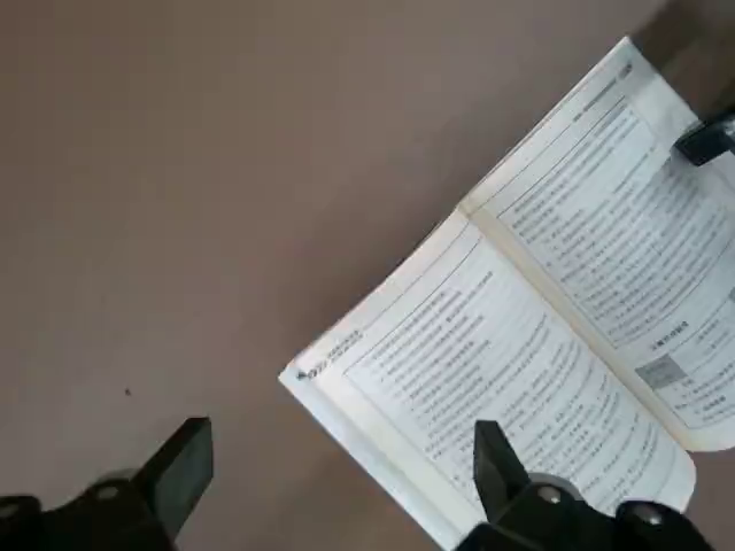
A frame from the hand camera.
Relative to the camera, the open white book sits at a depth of twenty-nine centimetres.
